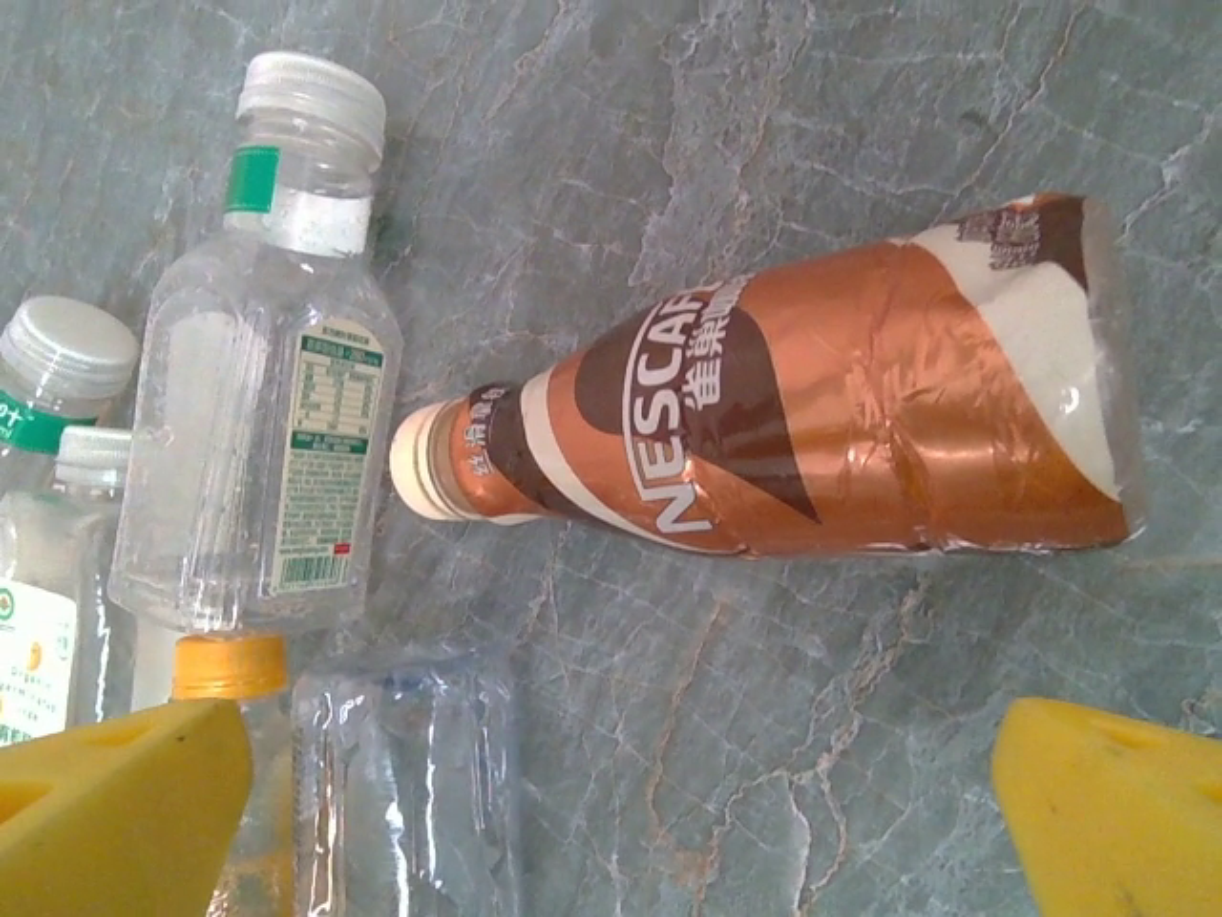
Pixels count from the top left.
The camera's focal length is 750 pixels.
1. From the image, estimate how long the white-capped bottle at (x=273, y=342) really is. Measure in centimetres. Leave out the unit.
15.8
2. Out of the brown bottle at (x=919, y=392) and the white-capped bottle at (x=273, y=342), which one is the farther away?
white-capped bottle
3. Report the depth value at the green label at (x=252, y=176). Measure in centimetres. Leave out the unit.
20.6
